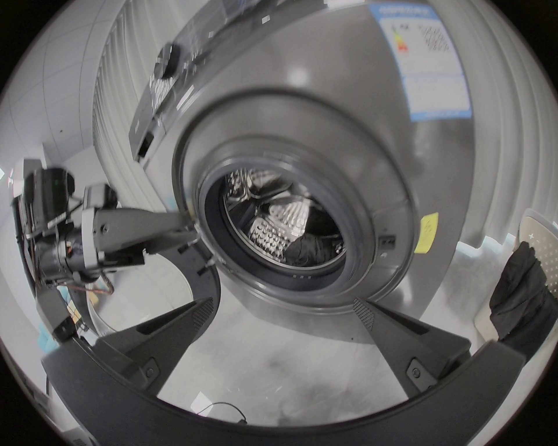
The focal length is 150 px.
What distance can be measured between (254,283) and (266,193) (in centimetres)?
33.4

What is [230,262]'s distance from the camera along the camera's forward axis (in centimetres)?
37.9

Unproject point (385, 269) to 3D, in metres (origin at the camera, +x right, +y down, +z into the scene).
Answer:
(0.157, 0.069, 0.190)

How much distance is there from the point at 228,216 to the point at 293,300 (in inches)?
11.13

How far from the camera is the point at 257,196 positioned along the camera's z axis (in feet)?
1.989

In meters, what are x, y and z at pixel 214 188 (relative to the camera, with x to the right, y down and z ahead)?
(-0.124, -0.067, 0.275)

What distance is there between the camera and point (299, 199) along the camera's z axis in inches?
20.76

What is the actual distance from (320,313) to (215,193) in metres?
0.374

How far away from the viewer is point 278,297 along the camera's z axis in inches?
15.32

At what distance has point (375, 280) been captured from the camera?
21.2cm

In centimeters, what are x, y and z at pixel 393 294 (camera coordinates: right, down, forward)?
(19.1, 12.0, 20.0)

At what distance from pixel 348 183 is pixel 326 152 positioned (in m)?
0.041

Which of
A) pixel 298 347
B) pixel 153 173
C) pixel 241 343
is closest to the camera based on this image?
pixel 153 173

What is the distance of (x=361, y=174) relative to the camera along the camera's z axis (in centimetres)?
13.8

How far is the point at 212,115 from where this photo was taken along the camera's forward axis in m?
0.156

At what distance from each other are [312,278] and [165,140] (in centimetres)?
42.3

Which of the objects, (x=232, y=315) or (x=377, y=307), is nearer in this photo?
(x=377, y=307)

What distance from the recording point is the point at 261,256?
16.73 inches

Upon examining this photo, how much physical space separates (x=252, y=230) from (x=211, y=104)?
1.621 ft

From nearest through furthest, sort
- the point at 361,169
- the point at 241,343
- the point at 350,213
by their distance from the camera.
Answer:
the point at 361,169 < the point at 350,213 < the point at 241,343

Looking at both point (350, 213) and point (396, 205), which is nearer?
point (396, 205)

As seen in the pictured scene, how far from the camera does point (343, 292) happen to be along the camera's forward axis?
0.266 metres
